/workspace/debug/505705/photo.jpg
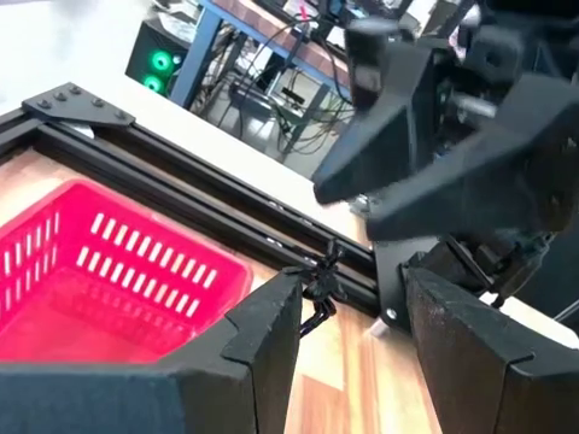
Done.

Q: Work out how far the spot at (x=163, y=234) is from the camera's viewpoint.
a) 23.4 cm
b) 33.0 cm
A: a) 23.4 cm
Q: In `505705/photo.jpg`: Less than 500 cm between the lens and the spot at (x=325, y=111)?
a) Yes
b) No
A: a) Yes
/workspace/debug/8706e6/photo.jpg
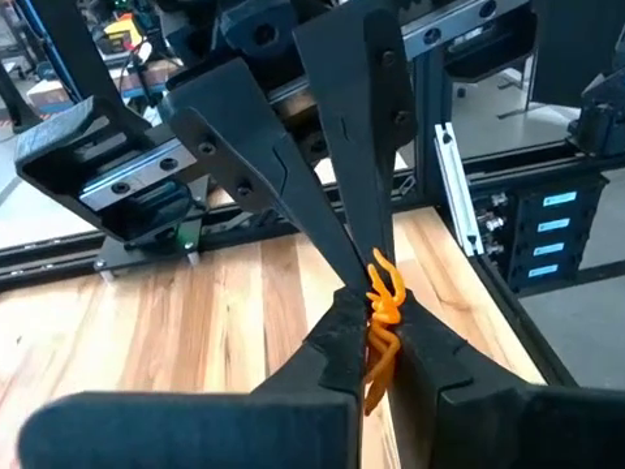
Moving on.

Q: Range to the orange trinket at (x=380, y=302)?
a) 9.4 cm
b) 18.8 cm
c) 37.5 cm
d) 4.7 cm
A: a) 9.4 cm
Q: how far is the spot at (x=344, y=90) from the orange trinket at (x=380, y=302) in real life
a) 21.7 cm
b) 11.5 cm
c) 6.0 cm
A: c) 6.0 cm
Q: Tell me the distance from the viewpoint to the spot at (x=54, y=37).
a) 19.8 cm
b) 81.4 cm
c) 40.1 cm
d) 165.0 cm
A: c) 40.1 cm
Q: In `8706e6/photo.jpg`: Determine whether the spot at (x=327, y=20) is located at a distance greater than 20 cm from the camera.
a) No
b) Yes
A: a) No
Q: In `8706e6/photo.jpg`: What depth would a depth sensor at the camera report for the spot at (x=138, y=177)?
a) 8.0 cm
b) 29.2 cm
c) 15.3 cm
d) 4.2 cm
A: c) 15.3 cm
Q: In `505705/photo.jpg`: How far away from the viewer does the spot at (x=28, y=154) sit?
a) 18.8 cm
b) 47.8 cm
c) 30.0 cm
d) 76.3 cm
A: c) 30.0 cm
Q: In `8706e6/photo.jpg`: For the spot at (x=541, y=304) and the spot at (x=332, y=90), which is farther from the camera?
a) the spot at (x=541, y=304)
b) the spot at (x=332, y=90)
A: a) the spot at (x=541, y=304)
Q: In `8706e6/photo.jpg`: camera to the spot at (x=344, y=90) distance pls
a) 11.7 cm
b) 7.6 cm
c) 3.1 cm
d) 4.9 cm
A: a) 11.7 cm
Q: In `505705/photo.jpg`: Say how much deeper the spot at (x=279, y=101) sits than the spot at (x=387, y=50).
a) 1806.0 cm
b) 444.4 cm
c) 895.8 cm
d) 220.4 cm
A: d) 220.4 cm
